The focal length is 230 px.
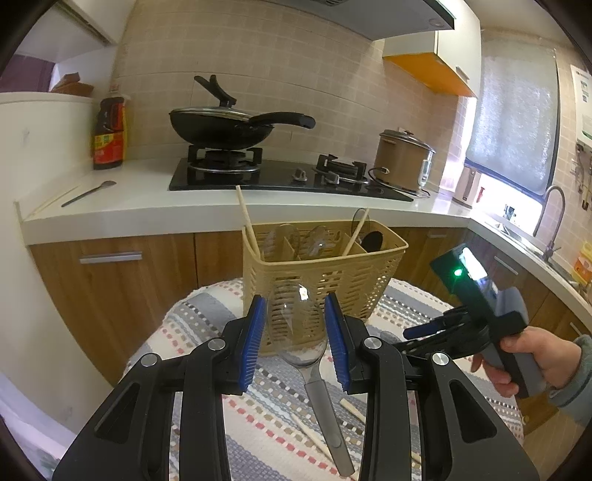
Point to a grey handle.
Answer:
(320, 398)

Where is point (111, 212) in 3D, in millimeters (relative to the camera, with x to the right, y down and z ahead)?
(-299, -54, 279)

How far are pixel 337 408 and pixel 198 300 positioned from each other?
0.240 m

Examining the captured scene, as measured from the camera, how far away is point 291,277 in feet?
0.632

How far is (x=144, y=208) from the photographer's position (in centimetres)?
30.4

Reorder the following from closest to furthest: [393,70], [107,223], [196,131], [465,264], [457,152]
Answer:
[465,264] < [107,223] < [196,131] < [393,70] < [457,152]

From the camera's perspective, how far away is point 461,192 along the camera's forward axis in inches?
41.47

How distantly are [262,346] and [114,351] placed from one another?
0.513 metres

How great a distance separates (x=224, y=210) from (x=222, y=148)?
0.277 m

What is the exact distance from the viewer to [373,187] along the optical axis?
0.730 metres

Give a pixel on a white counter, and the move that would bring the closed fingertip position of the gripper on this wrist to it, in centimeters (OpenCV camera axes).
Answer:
(147, 207), offset (-23.8, -9.6, 17.7)

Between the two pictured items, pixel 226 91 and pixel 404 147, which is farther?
pixel 404 147

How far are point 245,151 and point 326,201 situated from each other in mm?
342

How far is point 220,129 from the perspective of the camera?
18.55 inches

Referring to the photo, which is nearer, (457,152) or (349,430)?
(349,430)

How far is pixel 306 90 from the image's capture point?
2.738ft

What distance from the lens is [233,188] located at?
45.1 centimetres

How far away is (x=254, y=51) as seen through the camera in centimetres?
66.0

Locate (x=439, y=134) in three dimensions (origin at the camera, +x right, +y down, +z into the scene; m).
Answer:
(0.930, -0.716, 1.138)

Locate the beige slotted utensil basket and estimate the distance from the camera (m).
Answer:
(322, 273), 0.204 m
